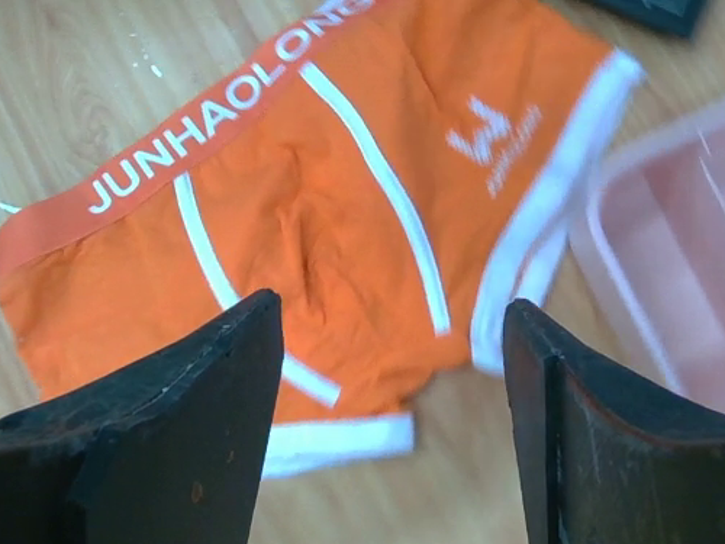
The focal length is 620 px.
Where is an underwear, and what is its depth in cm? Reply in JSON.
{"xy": [360, 179], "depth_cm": 33.5}
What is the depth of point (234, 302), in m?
0.324
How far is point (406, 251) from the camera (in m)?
0.332
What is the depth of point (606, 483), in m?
0.067
